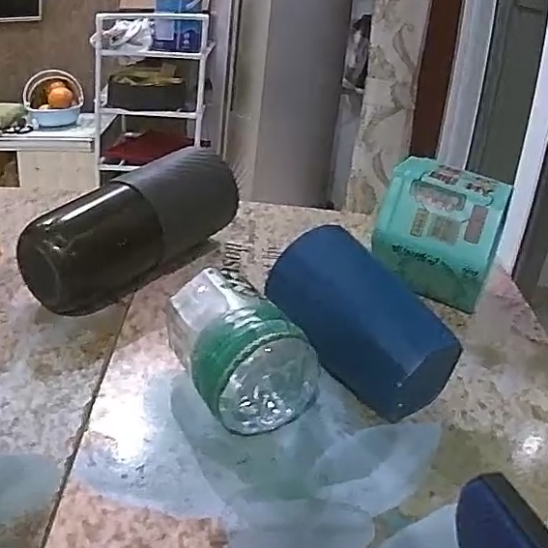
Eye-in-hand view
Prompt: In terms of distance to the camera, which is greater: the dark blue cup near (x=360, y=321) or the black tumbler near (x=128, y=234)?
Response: The black tumbler

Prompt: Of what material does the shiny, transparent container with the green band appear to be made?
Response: It appears to be made of clear plastic or glass.

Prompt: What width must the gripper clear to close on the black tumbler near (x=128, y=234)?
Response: 3.0 inches

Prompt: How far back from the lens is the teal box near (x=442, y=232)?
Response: 15.9 inches

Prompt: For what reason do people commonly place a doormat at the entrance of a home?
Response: A doormat allows people to wipe dirt and moisture from their shoes before entering.

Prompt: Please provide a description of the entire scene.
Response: Several objects rest on a speckled, patterned tabletop, including a dark cylindrical container, a clear jar-like item with a green band, a blue cylindrical object and a teal box. Behind the table stand a white shelving rack and a counter holding a basket of fruit. A patterned wall and a door frame are visible towards the right.

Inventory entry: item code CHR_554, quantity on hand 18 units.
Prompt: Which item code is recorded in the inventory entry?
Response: The item code is CHR_554.

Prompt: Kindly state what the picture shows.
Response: The picture shows a tabletop with various containers lying on it, in a room with shelves and a fruit basket in the background.

